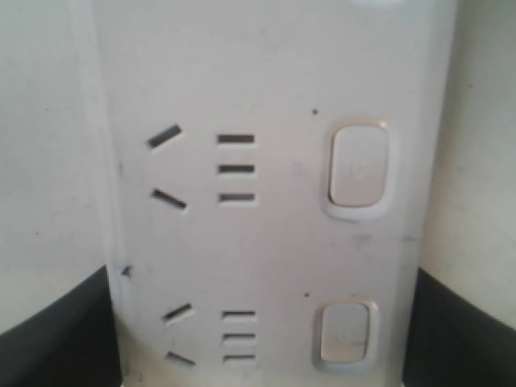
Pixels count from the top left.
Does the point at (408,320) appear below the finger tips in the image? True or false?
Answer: true
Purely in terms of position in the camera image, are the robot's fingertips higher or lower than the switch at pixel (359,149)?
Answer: lower
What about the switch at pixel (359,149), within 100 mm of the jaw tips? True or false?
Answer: true
